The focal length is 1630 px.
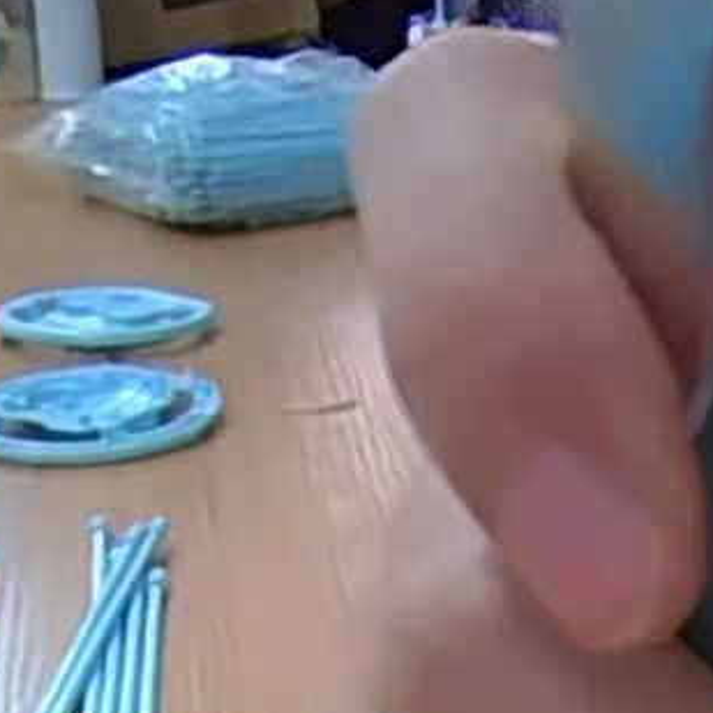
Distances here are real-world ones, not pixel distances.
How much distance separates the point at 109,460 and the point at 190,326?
18.8 centimetres

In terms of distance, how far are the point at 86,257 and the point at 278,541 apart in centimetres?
58.2

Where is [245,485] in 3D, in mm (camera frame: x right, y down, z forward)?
(-41, 48, 602)

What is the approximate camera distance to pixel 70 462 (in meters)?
0.615

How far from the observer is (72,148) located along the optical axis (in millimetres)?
1171

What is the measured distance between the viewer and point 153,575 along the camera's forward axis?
0.497 meters

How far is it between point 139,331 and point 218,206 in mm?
292

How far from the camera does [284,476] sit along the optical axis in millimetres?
619

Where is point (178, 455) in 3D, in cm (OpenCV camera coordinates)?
(-6.8, 3.8, 62.5)

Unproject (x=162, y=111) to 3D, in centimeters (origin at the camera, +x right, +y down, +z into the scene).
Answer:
(-12.8, -16.1, 110.4)

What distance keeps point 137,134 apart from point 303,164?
0.373 feet

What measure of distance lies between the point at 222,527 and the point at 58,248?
56.8 cm

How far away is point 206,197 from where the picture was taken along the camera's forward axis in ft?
3.458

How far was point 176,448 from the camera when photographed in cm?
63.0

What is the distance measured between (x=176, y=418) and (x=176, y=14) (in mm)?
1470

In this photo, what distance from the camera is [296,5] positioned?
2.227m

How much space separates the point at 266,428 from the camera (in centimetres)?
67.8

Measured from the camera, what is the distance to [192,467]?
2.010 feet
